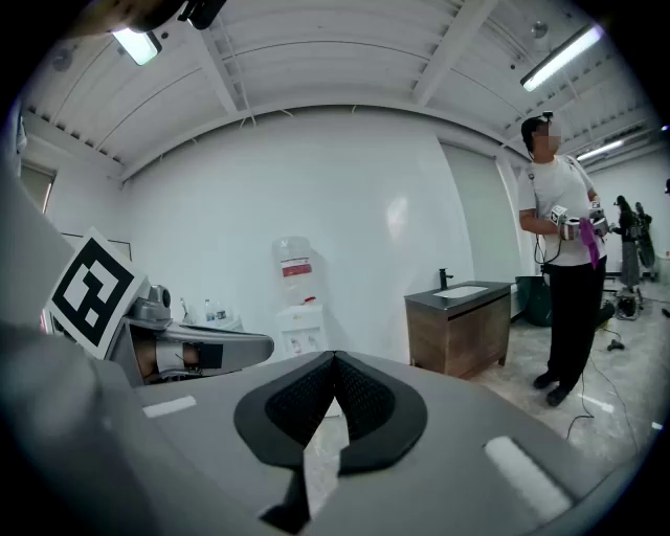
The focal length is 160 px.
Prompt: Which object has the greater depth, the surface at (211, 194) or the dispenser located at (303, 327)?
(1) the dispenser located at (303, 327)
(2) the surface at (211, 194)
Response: (2)

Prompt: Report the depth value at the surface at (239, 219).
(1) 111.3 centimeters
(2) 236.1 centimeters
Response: (1)

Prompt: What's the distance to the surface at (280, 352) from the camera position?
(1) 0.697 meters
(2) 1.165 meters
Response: (2)

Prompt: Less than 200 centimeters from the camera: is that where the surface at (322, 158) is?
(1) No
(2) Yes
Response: (2)

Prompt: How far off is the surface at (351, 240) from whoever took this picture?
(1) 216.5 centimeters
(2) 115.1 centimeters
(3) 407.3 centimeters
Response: (2)

